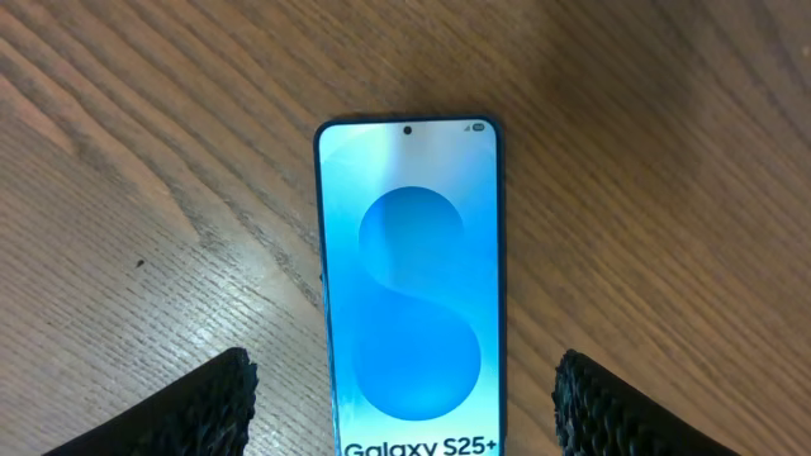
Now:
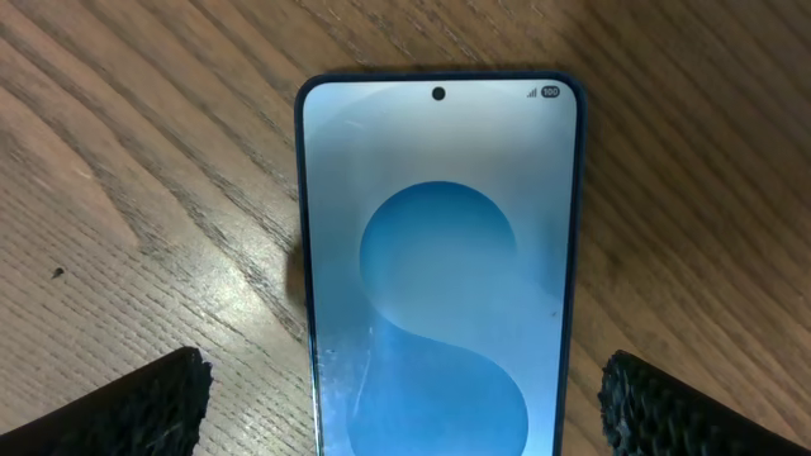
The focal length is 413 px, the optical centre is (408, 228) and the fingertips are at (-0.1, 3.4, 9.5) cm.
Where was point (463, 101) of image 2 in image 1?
[423, 135]
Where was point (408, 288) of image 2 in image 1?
[394, 260]
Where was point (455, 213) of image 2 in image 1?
[423, 208]
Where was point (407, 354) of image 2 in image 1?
[394, 308]
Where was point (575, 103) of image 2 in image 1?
[495, 134]
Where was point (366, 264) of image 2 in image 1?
[365, 244]
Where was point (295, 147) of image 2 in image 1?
[314, 168]
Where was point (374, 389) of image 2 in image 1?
[372, 335]
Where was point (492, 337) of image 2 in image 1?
[451, 295]
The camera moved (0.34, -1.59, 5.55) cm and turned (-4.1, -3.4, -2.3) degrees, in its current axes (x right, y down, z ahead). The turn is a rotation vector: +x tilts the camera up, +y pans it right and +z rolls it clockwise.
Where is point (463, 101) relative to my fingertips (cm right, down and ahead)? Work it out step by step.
In image 1: (423, 135)
Lens distortion: small
With the camera's turn undone = (423, 135) rotated by (4.1, 3.4, 2.3) degrees = (453, 104)
Parallax in x = 453 − 463 = -10 px
Pixels from centre = 453 − 408 = 45 px
Depth = (focal length × move right − pixels from centre × move ahead) / parallax = (413 × 0.34 − 45 × 5.55) / (-10) = (140.42 − 249.75) / (-10) = -109.33 / (-10) = 10.9 cm
Right of the camera = (x − centre x) × depth / focal length = (463 − 408) × 10.9 / 413 = 1.5 cm
Down from the camera = (y − centre y) × depth / focal length = (101 − 228) × 10.9 / 413 = -3.4 cm
From the fingertips = (right, down, depth) − fingertips = (1.5, -3.4, 10.9) − (-0.1, 3.4, 9.5) = (1.6, -6.8, 1.4) cm
Would closing now pinch that exact spot? no
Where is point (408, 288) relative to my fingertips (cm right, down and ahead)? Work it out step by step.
In image 1: (394, 260)
Lens distortion: small
With the camera's turn undone = (394, 260) rotated by (4.1, 3.4, 2.3) degrees = (418, 230)
Parallax in y = 230 − 288 = -58 px
Pixels from centre = 230 − 228 = 2 px
Depth = (focal length × move down − pixels from centre × move ahead) / parallax = (413 × (-1.59) − 2 × 5.55) / (-58) = (-656.67 − 11.1) / (-58) = -667.77 / (-58) = 11.5 cm
Right of the camera = (x − centre x) × depth / focal length = (408 − 408) × 11.5 / 413 = 0.0 cm
Down from the camera = (y − centre y) × depth / focal length = (288 − 228) × 11.5 / 413 = 1.7 cm
From the fingertips = (right, down, depth) − fingertips = (0.0, 1.7, 11.5) − (-0.1, 3.4, 9.5) = (0.1, -1.7, 2.0) cm
Would closing now pinch that exact spot? no
